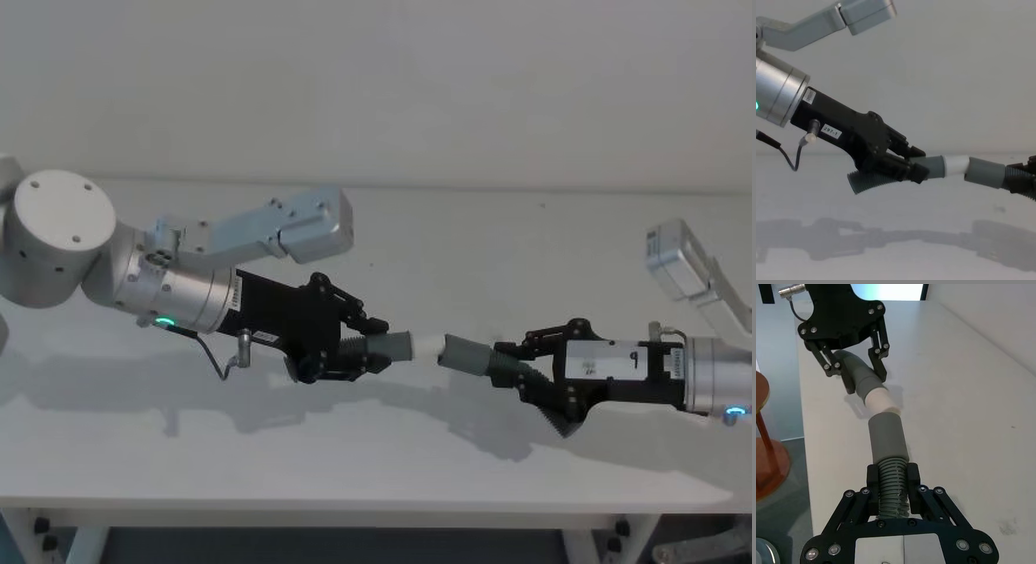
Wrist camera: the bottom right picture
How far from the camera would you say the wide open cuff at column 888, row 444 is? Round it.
roughly 17 cm
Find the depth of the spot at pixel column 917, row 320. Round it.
roughly 69 cm
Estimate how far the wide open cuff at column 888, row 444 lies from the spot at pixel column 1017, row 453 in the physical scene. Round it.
roughly 26 cm
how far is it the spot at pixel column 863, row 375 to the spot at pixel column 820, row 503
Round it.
roughly 14 cm
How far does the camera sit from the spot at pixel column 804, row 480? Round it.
roughly 107 cm
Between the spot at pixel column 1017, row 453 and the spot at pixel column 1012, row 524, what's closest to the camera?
the spot at pixel column 1012, row 524
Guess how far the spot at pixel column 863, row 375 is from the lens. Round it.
roughly 24 cm
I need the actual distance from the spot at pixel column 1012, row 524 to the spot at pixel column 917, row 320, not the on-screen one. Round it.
roughly 60 cm
